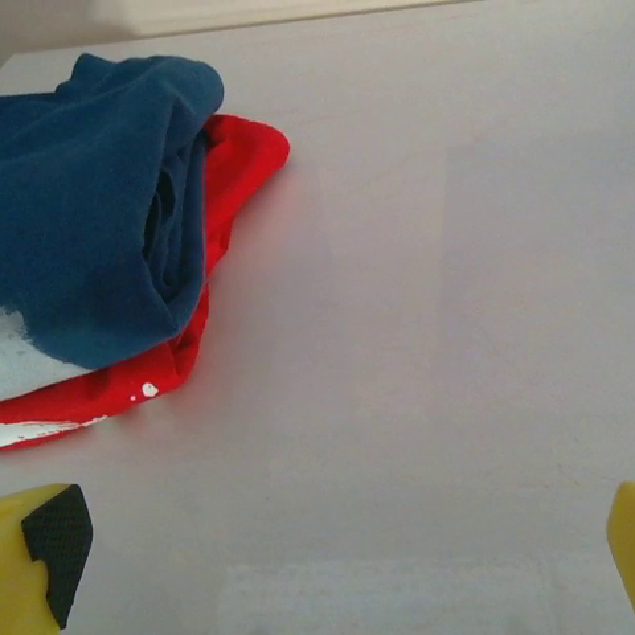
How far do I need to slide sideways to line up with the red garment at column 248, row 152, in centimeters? 4.4 centimeters left
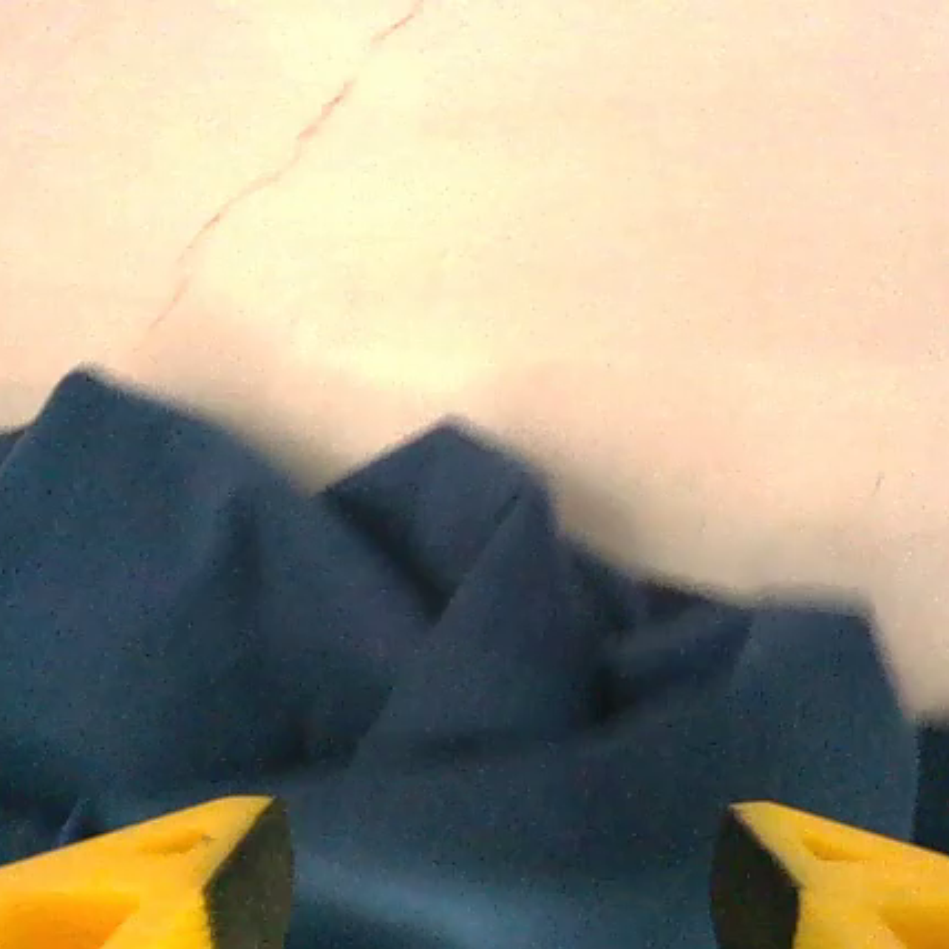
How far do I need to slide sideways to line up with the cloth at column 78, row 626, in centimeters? 8.4 centimeters left
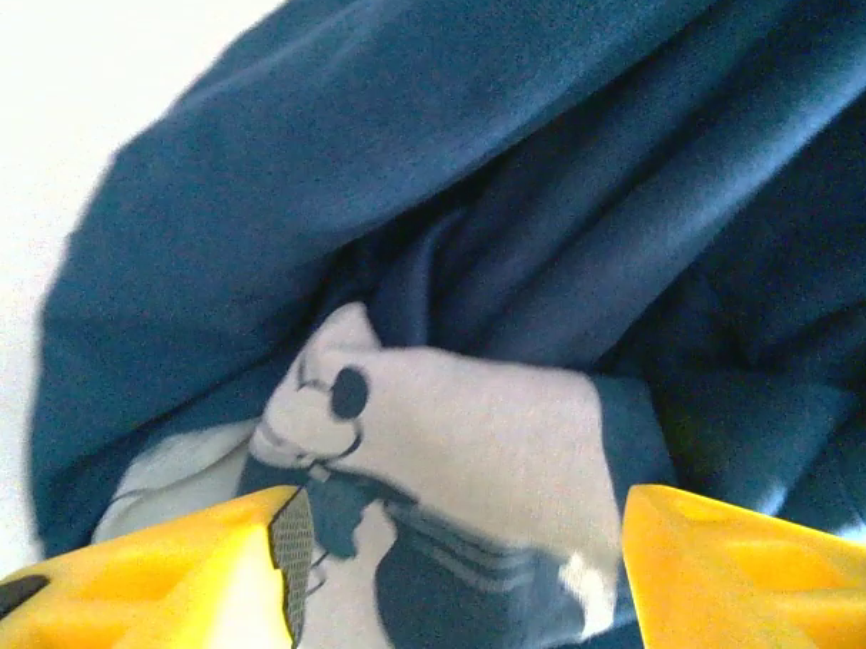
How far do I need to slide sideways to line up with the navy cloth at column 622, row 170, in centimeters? 3.2 centimeters right
